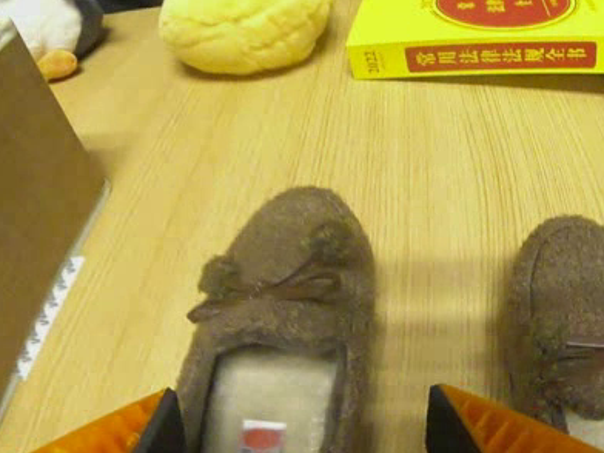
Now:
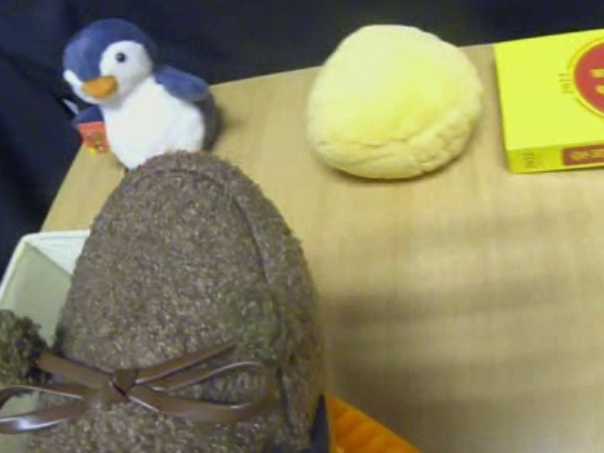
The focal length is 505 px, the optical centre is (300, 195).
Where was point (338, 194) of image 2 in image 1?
[179, 89]
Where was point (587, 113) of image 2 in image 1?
[441, 21]
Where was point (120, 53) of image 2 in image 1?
out of view
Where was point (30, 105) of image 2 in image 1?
out of view
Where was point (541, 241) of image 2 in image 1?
[366, 133]
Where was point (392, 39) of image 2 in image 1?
out of view
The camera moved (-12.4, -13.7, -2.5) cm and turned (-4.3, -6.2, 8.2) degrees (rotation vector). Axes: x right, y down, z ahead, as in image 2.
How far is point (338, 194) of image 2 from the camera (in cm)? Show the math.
Match in image 1: (179, 89)
Lens distortion: too large to triangulate
Estimated depth ≈ 50.0 cm
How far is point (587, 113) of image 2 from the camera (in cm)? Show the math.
Match in image 1: (441, 21)
Lens distortion: too large to triangulate
Estimated depth ≈ 40.4 cm
